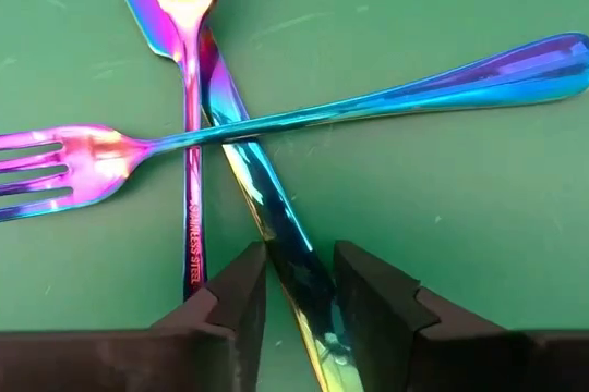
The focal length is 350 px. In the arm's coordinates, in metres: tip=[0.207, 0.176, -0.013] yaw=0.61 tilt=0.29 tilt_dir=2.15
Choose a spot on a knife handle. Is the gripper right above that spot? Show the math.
Knife handle: pixel (281, 240)
Going straight down, the gripper lands at: (300, 261)
Offset right in the image ≈ -0.007 m
Offset up in the image ≈ 0.007 m
Image right, in the arm's axes = (cos(yaw), sin(yaw)) = (cos(0.61), sin(0.61)) = (0.820, 0.573)
Image up, in the arm's axes = (-sin(yaw), cos(yaw)) = (-0.573, 0.820)
Move = offset right × image right + offset up × image up = -0.007 × (0.820, 0.573) + 0.007 × (-0.573, 0.820) = (-0.010, 0.002) m
New position = tip + move = (0.207, 0.176) + (-0.010, 0.002) = (0.197, 0.178) m
Length of the move = √((-0.010)² + 0.002²) = 0.010 m
Lined up (within 0.02 m)? 0.010 < 0.02, so yes
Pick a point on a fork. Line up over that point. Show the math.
Fork: pixel (244, 125)
Going straight down, the gripper lands at: (300, 261)
Offset right in the image ≈ -0.017 m
Offset up in the image ≈ 0.041 m
Image right, in the arm's axes = (cos(yaw), sin(yaw)) = (cos(0.61), sin(0.61)) = (0.820, 0.573)
Image up, in the arm's axes = (-sin(yaw), cos(yaw)) = (-0.573, 0.820)
Move = offset right × image right + offset up × image up = -0.017 × (0.820, 0.573) + 0.041 × (-0.573, 0.820) = (-0.037, 0.024) m
New position = tip + move = (0.207, 0.176) + (-0.037, 0.024) = (0.170, 0.200) m
Length of the move = √((-0.037)² + 0.024²) = 0.044 m
Lined up before the move (within 0.02 m)? 0.044 ≥ 0.02, so no
